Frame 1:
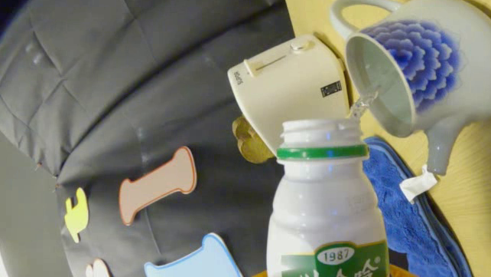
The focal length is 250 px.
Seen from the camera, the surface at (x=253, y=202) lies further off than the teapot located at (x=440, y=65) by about 44.4 cm.
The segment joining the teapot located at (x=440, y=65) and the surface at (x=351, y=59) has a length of 5.8 cm.
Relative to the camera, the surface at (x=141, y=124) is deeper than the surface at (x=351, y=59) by 46.6 cm.
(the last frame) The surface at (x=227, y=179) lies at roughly 55.0 cm from the camera.
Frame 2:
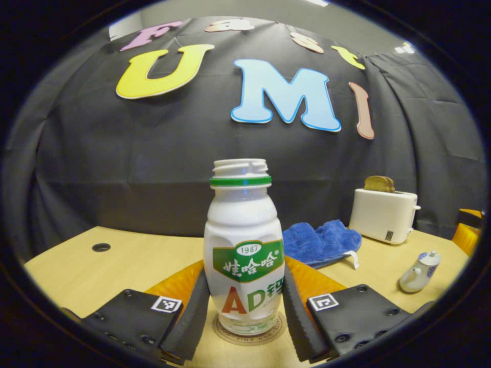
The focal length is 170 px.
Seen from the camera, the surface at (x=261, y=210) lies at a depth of 9.6 cm.
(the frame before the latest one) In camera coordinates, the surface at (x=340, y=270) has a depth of 7.2 cm.
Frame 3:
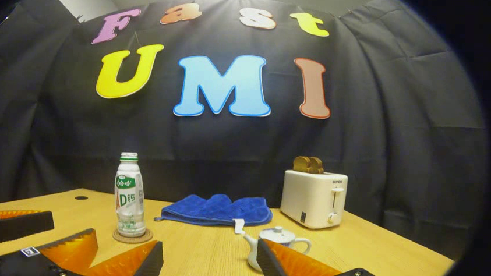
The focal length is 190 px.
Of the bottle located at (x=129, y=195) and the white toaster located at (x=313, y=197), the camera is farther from the white toaster.
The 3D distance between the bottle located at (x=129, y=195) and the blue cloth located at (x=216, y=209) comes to 25.8 cm.
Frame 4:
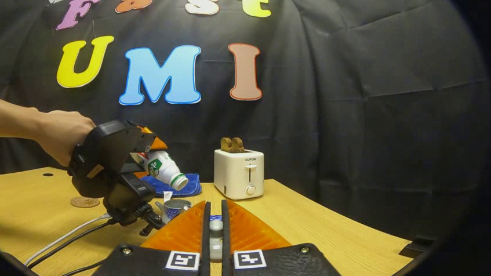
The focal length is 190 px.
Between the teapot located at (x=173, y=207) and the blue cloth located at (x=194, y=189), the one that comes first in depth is the teapot.
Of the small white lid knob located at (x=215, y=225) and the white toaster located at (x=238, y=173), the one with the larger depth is the white toaster.
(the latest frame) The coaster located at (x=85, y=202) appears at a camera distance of 34.8 cm.
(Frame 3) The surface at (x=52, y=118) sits 57.1 cm from the camera.
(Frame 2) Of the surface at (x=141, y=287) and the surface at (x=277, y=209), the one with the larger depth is the surface at (x=277, y=209).
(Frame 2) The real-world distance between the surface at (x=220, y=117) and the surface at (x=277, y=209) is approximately 34.8 cm.
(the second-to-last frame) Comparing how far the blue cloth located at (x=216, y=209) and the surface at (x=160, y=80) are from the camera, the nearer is the blue cloth located at (x=216, y=209).
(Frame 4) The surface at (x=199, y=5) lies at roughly 77.8 cm from the camera.
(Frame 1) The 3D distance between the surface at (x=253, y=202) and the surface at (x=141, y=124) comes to 35.3 cm.
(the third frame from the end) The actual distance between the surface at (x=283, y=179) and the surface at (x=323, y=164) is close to 14.9 cm.
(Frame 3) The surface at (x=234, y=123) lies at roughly 68.8 cm from the camera.
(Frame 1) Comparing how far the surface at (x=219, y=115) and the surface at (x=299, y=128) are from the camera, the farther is the surface at (x=219, y=115).
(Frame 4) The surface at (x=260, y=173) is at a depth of 55.8 cm.
